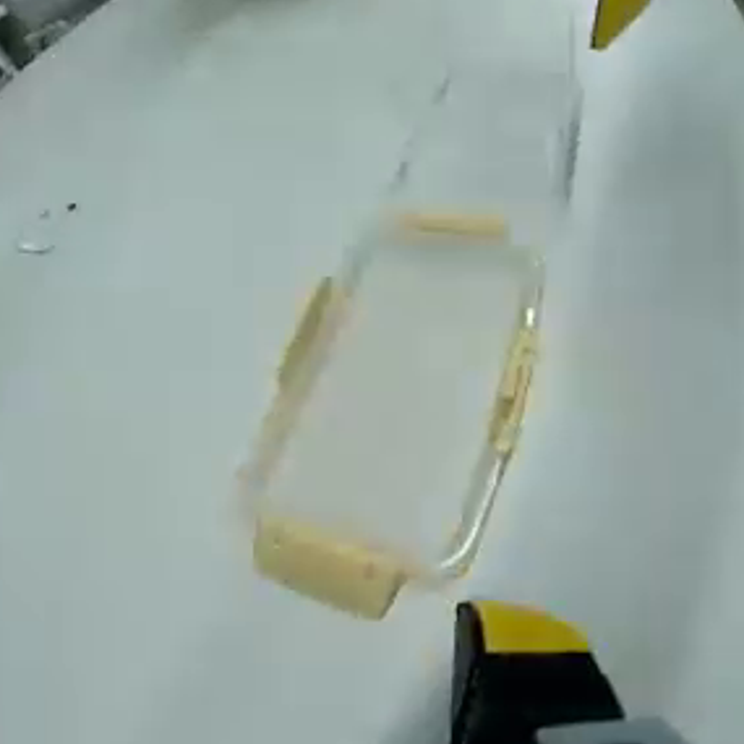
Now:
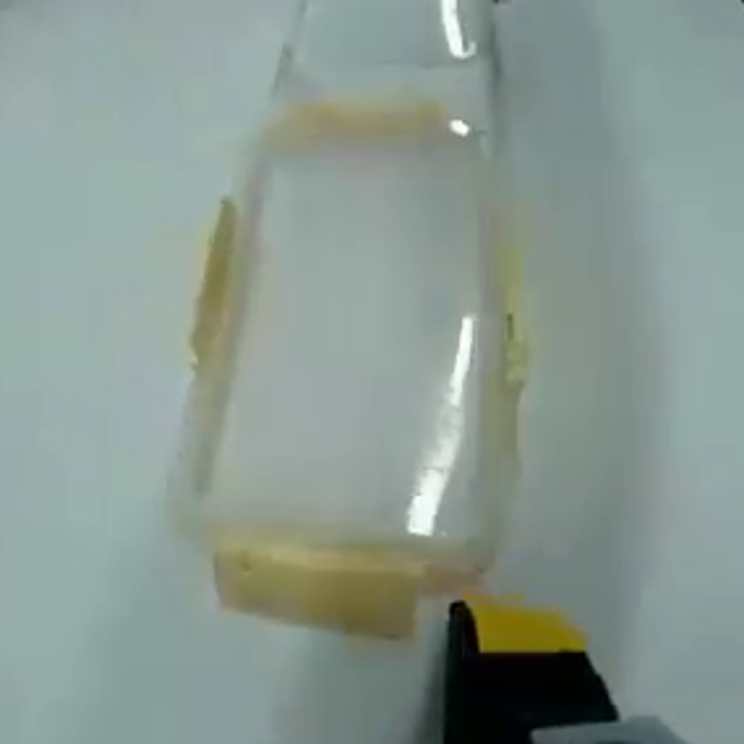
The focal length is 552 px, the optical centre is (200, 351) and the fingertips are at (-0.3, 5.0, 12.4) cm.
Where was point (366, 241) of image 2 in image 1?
[427, 325]
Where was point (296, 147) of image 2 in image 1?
[394, 241]
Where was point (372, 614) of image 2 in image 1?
[359, 592]
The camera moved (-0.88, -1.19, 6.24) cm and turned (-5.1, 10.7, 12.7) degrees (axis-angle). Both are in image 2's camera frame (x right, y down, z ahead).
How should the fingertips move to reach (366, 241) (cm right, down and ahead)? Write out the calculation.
Match in image 1: (427, 325)
Lens distortion: too large to triangulate
Depth ≈ 19.8 cm
Right of the camera ≈ 6.3 cm
Down from the camera ≈ -4.1 cm
Offset = (right, down, depth) - fingertips = (6.3, -4.1, 19.8) - (-0.3, 5.0, 12.4) = (6.6, -9.1, 7.4) cm
Between the fingers? no
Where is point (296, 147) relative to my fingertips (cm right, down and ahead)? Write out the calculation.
Match in image 1: (394, 241)
Lens distortion: too large to triangulate
Depth ≈ 23.0 cm
Right of the camera ≈ 4.3 cm
Down from the camera ≈ -9.0 cm
Offset = (right, down, depth) - fingertips = (4.3, -9.0, 23.0) - (-0.3, 5.0, 12.4) = (4.6, -14.0, 10.6) cm
Between the fingers? no
